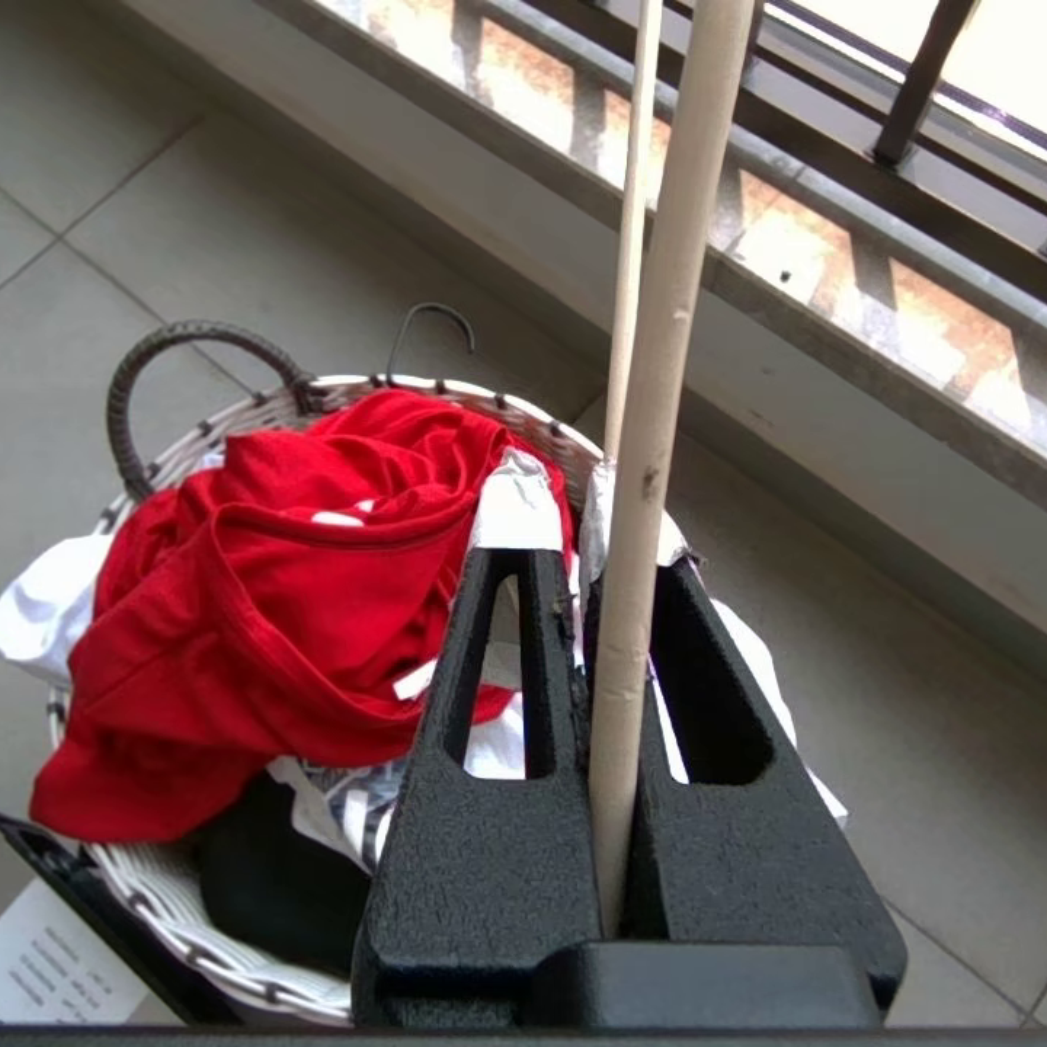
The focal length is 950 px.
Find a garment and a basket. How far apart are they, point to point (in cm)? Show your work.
Garment: pixel (274, 605), depth ≈ 43.7 cm
Basket: pixel (151, 874), depth ≈ 50.4 cm
Offset across the image ≈ 17.1 cm
Depth offset = 50.4 - 43.7 = 6.7 cm
Total distance = √(offset across the image² + depth offset²) = √(17.1² + 6.7²) = 18.4 cm
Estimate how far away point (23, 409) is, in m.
0.983
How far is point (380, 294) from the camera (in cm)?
100.5
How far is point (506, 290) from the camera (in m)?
0.964
